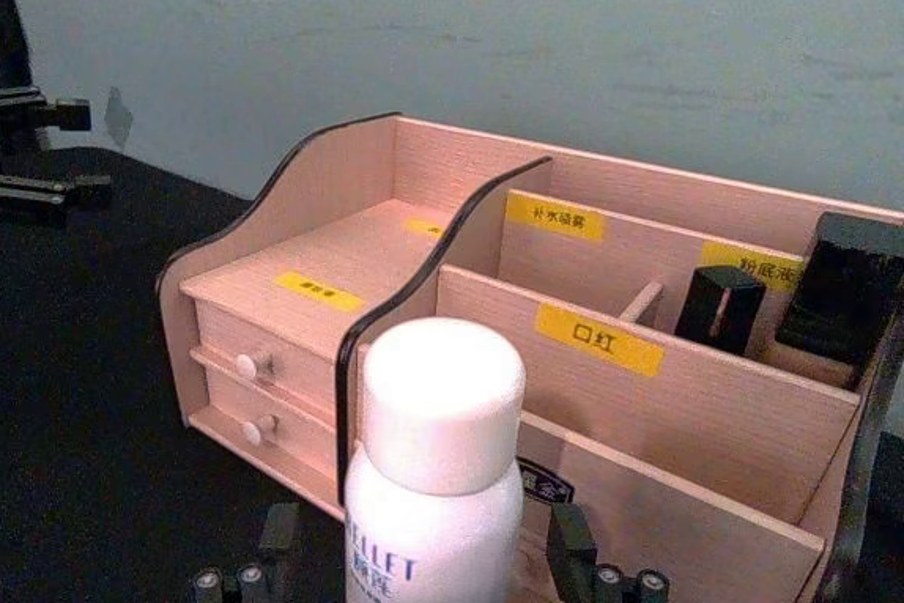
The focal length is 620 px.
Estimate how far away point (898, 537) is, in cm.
27.5
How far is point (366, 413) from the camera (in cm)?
13.7
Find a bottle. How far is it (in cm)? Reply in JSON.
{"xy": [433, 487], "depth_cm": 13.2}
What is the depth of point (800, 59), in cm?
31.9
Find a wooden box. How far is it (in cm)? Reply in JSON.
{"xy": [717, 466], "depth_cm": 23.0}
